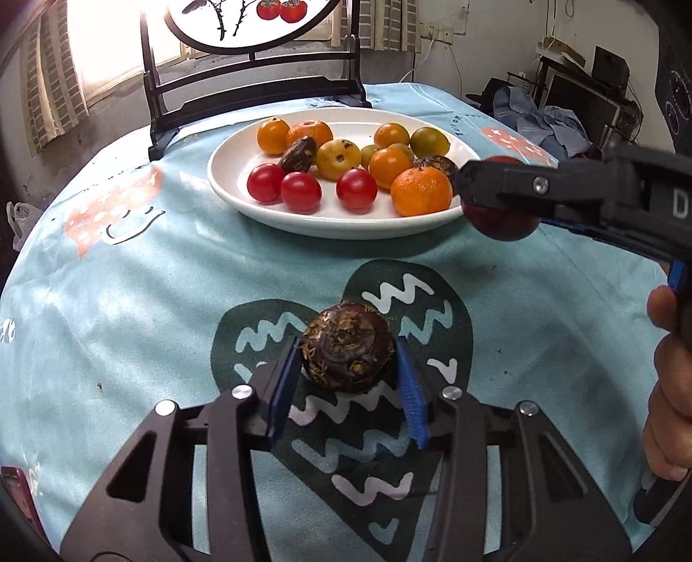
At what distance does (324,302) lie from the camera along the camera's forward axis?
0.149 meters

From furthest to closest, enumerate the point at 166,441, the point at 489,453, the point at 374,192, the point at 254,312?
1. the point at 374,192
2. the point at 254,312
3. the point at 489,453
4. the point at 166,441

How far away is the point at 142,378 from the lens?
0.109 m

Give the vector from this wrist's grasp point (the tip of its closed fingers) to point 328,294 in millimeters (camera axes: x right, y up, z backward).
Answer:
(-10, 23, -21)

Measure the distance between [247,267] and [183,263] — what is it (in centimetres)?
5.2

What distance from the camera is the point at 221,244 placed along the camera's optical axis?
0.175 m

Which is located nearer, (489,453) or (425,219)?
(489,453)

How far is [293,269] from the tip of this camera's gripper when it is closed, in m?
0.059

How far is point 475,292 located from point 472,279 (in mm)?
11

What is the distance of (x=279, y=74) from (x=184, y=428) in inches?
43.19

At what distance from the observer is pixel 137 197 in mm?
220

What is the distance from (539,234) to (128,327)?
334 mm

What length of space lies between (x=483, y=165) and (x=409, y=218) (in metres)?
0.061

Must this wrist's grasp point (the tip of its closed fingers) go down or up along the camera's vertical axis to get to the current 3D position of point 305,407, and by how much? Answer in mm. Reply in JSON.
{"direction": "down", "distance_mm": 28}

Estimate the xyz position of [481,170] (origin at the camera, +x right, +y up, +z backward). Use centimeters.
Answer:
(5.1, 3.9, -8.6)

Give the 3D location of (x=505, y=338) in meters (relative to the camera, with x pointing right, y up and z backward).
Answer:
(0.096, -0.038, -0.135)

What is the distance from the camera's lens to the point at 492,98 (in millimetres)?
838

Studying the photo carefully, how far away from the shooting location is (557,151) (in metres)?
0.647

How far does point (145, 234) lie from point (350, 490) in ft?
0.789

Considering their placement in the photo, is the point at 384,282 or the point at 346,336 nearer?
the point at 346,336

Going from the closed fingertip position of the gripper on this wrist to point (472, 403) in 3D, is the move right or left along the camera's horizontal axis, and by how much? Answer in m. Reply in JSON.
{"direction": "right", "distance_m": 0.039}

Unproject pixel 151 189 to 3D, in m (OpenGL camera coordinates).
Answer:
(-0.219, 0.095, -0.230)

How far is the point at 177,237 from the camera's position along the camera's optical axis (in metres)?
0.182

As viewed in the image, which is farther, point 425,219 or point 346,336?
point 425,219

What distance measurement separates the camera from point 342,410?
0.113 m

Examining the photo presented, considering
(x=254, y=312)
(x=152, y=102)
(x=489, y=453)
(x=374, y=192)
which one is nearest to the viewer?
(x=489, y=453)

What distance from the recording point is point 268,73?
0.759m
